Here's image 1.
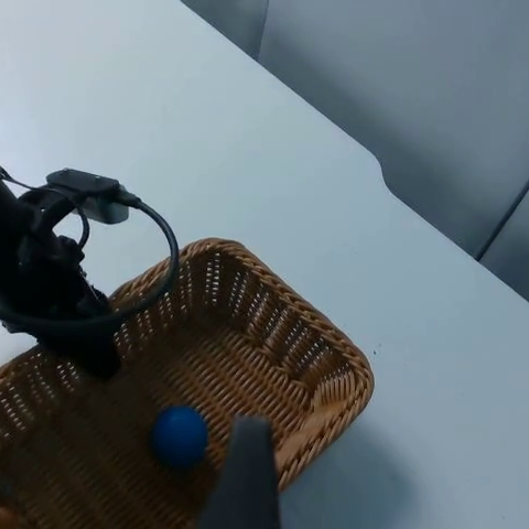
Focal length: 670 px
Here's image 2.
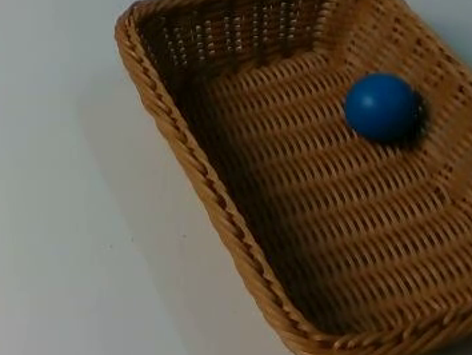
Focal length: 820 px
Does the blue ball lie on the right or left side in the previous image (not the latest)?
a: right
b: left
b
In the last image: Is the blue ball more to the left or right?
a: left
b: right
b
